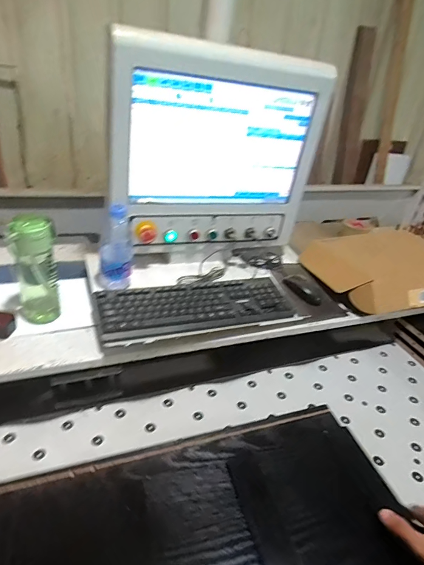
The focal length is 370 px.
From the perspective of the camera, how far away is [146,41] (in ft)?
2.19

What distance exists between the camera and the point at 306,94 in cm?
83.0

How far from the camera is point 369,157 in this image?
80.66 inches

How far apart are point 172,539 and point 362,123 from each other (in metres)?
2.07

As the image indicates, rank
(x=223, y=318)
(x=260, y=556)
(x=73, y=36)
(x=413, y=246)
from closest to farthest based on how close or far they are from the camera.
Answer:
1. (x=260, y=556)
2. (x=223, y=318)
3. (x=413, y=246)
4. (x=73, y=36)

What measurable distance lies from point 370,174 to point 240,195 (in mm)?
1442

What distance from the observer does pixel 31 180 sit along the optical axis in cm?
177.4

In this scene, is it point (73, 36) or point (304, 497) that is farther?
point (73, 36)

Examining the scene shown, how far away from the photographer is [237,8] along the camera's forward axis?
1.70 metres

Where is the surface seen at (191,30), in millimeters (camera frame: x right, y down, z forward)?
(-89, -1068, 1586)

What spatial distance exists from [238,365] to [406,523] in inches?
30.45

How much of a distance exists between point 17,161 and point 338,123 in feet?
5.26

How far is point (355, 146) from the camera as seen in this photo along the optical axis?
2.02 meters

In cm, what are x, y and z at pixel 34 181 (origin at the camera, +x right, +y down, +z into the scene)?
(-84.6, -47.8, 178.0)

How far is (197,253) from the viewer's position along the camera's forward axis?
956 mm

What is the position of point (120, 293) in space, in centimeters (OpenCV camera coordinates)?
(-19.4, 2.3, 79.4)

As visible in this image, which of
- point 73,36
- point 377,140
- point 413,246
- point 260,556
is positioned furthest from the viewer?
point 377,140

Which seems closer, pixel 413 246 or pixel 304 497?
pixel 304 497

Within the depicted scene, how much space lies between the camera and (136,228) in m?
0.85

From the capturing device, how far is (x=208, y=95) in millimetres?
754

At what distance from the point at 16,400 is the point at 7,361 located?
0.51 metres

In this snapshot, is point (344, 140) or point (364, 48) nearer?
point (364, 48)

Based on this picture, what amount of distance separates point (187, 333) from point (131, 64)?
0.52 m
